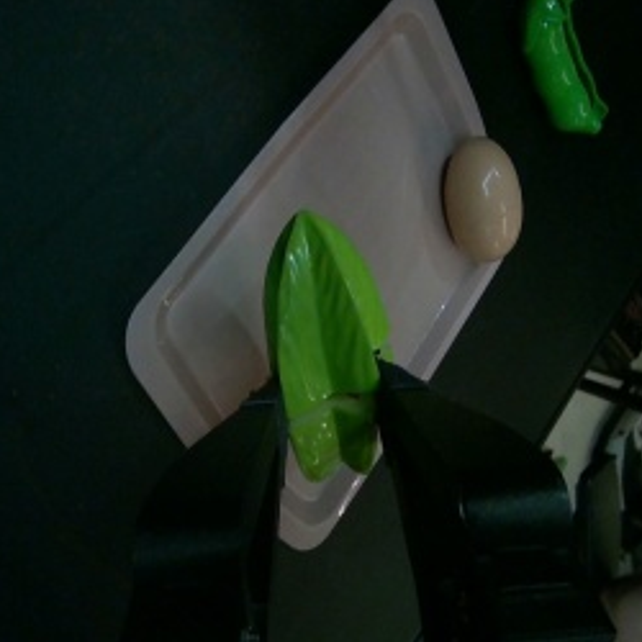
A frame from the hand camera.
<question>The surface at [368, 499] is further than the surface at [199, 353] by how much (inches)?</question>
<answer>2.5 inches</answer>
<question>what depth is the surface at [147, 186] at
Measure in inches.</question>
<answer>6.6 inches</answer>
<question>Is the surface at [337, 109] less than 20 inches out from the lens?</question>
<answer>yes</answer>
<question>Of the surface at [160, 363] and the surface at [476, 86], which has the smaller depth?</question>
<answer>the surface at [160, 363]</answer>
<question>How far does the surface at [322, 496] sit from the surface at [199, 353] (inches)?</question>
<answer>3.8 inches</answer>
<question>From this vantage point, how far off is the surface at [322, 496] (inches)?</question>
<answer>9.1 inches</answer>
